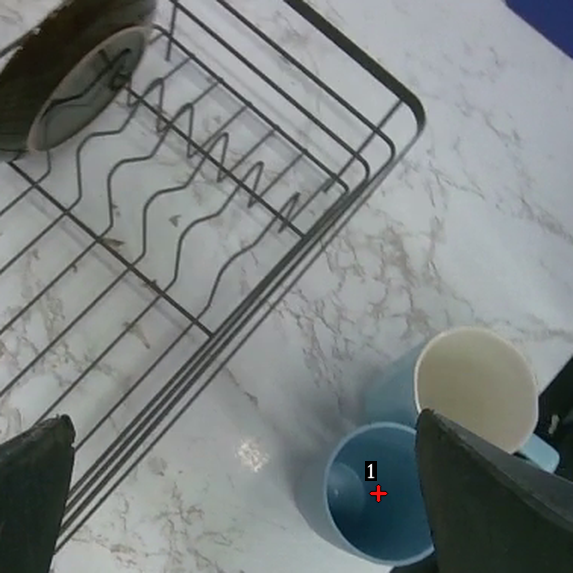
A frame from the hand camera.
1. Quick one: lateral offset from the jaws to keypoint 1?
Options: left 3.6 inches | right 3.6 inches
right 3.6 inches
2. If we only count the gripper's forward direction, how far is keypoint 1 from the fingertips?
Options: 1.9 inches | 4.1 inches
4.1 inches
